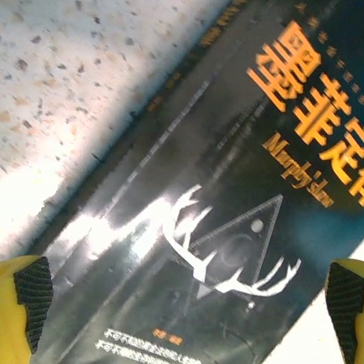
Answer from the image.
Q: I need to know whether the cover at column 253, row 191 is less than 0.1 m from the hand's fingertips.
A. Yes
B. No
A: A
